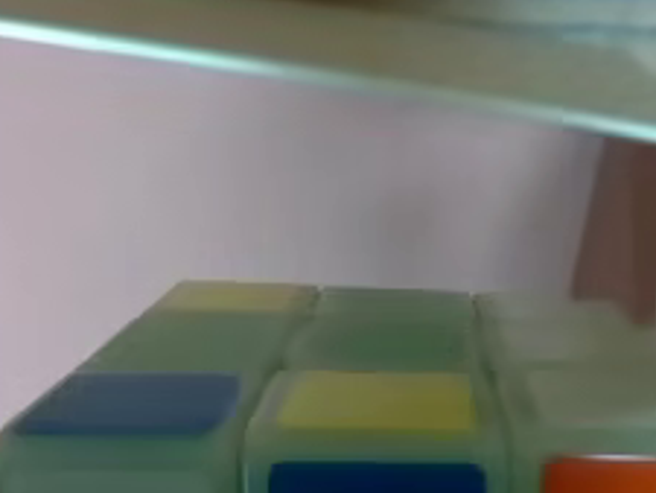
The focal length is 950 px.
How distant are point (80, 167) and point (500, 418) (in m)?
0.185

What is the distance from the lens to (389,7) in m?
0.214

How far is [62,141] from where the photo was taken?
234 millimetres

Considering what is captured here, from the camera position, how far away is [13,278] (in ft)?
0.811

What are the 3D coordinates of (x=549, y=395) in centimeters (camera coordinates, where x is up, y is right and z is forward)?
(-1.2, 1.8, 7.5)

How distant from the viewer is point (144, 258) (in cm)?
24.0

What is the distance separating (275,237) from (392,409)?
165 mm

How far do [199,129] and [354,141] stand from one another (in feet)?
0.122

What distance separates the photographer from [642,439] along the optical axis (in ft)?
0.211

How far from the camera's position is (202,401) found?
7.4 cm

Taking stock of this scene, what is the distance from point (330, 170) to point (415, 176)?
20mm

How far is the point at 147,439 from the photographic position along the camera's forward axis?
67mm

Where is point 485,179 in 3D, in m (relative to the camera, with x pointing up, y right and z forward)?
(0.016, 0.037, 0.221)

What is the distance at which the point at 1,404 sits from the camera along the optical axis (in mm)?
259

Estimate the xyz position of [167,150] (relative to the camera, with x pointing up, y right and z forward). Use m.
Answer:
(0.023, -0.038, 0.231)

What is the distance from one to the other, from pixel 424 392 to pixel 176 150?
0.165 metres

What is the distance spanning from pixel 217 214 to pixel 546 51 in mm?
87

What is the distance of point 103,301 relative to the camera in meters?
0.246
